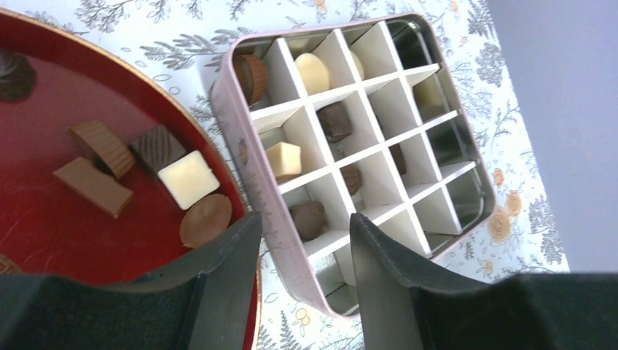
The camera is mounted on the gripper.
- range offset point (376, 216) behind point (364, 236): 11.6 cm.
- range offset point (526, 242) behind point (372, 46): 9.0 cm.
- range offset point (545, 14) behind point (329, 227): 18.9 cm.
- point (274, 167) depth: 20.0 cm.
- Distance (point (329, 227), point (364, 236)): 11.6 cm.
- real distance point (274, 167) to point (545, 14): 45.6 cm.
